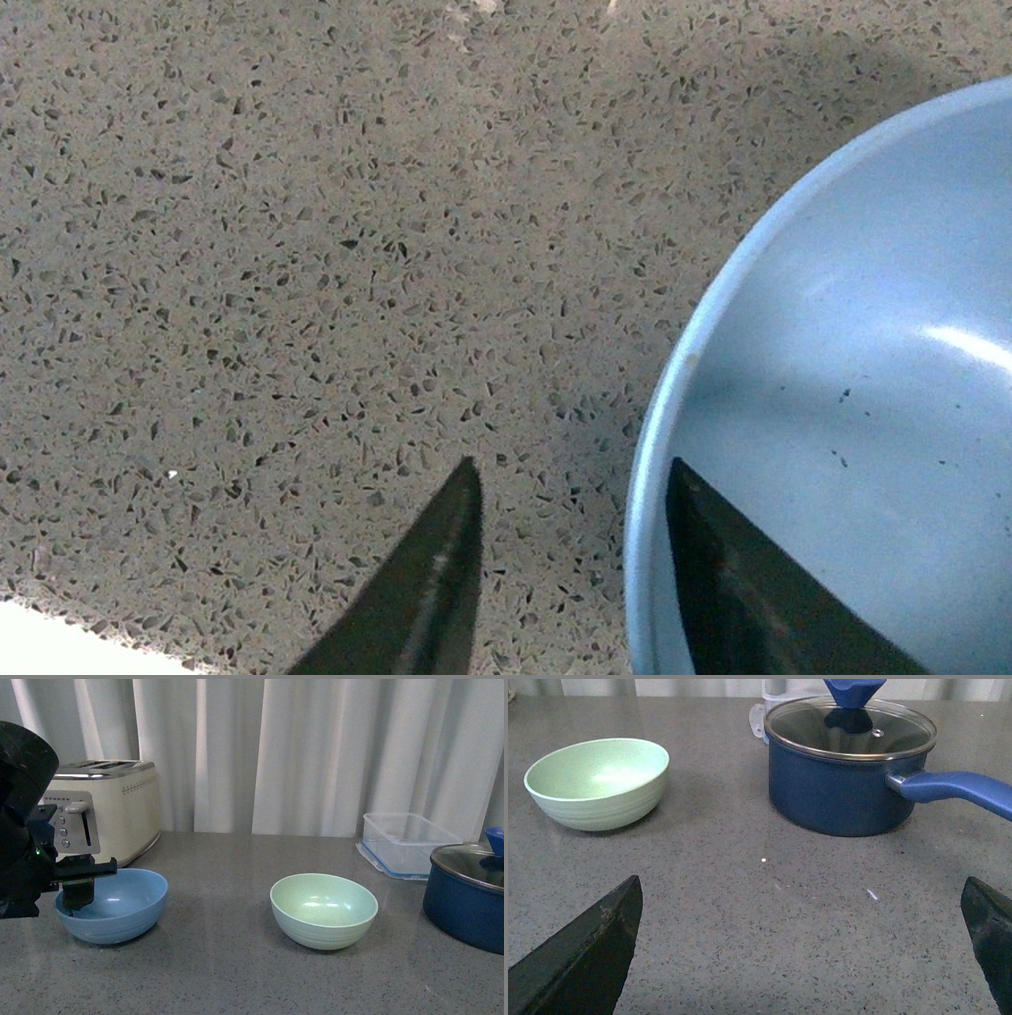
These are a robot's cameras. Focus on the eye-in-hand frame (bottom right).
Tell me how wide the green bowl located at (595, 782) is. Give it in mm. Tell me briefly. The estimated width of the green bowl located at (595, 782) is 118 millimetres.
